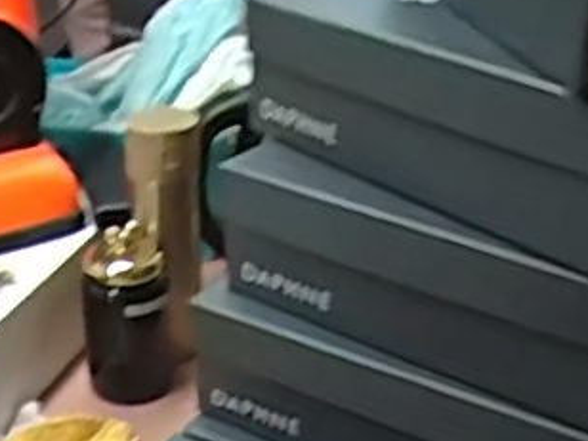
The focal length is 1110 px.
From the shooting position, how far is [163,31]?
3.859 ft

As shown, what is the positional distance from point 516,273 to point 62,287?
0.479 meters

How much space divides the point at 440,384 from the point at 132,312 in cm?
32.4

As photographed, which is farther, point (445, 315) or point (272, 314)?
point (272, 314)

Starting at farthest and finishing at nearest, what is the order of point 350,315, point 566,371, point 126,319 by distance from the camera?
point 126,319 → point 350,315 → point 566,371

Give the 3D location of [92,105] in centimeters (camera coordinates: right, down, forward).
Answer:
(-22.5, -12.8, 123.6)

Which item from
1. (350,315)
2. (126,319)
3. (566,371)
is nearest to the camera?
(566,371)

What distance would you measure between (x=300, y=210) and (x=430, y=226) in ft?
0.287

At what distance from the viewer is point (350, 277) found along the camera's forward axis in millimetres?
699

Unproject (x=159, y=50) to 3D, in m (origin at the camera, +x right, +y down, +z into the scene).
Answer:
(-0.144, -0.181, 1.192)

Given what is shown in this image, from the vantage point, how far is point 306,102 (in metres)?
0.716

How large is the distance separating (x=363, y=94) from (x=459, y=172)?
7.5 centimetres

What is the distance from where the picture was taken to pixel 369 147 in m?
0.697

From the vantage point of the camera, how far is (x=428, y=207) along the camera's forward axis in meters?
0.670

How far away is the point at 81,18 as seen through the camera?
2030 mm

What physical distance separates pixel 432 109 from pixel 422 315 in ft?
0.404

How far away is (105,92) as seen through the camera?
1.212 m

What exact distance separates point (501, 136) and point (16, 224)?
55.5cm

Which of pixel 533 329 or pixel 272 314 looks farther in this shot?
pixel 272 314

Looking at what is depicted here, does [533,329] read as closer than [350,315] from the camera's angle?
Yes

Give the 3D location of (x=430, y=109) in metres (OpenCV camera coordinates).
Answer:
(0.077, -0.062, 0.647)

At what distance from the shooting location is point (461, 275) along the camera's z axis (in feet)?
2.120

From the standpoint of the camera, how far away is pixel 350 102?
684 millimetres
